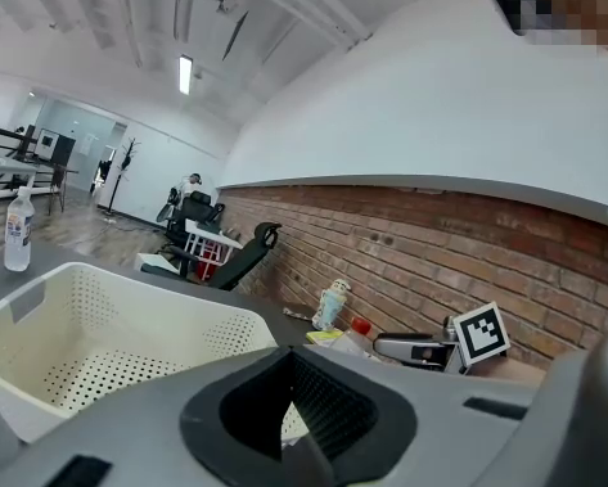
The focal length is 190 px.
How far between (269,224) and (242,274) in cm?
38.0

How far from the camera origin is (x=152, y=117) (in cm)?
320.3

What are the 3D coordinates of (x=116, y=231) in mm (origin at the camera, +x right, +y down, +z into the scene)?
(-3179, -229, 2474)

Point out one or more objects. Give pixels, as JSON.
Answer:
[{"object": "box", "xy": [91, 341]}]

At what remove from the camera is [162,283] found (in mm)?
549

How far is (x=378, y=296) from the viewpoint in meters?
0.74

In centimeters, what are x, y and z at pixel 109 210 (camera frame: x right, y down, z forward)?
(-426.1, -79.3, 311.0)

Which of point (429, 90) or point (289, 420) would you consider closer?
point (289, 420)

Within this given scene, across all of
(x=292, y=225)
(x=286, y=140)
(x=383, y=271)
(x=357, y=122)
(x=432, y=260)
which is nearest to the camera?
(x=432, y=260)

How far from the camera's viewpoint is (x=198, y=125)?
3.82 meters

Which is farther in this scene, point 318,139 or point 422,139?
point 318,139

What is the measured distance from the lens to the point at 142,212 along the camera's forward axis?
11.767 ft

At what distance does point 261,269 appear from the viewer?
1530 mm

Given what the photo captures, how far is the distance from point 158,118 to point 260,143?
3263 millimetres

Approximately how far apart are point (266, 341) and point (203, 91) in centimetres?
492.6

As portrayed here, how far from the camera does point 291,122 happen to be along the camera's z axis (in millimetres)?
1706

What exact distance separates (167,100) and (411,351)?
5.62 meters

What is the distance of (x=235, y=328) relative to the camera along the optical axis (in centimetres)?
34.6
